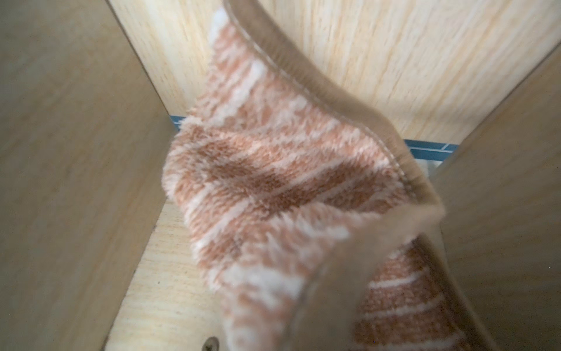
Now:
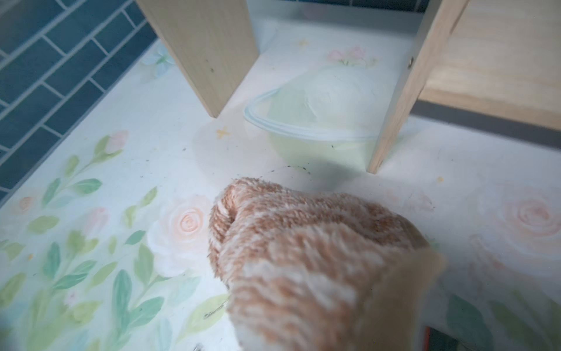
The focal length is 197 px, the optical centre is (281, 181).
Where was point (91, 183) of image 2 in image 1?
out of view
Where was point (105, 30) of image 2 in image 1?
out of view
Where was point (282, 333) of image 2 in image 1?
moved
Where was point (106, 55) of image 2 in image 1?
out of view
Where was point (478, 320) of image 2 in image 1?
out of view
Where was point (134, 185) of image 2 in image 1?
out of view
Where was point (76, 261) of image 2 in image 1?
out of view
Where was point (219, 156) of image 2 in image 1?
out of view
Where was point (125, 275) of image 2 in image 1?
out of view
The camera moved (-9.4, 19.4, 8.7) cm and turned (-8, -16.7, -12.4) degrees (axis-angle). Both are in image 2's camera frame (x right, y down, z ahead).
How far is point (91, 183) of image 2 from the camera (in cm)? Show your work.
Match in image 1: out of view, so can't triangulate
Depth by eye ≈ 31.0 cm
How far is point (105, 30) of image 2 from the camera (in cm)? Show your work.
Match in image 1: out of view, so can't triangulate
Depth by eye ≈ 40.6 cm
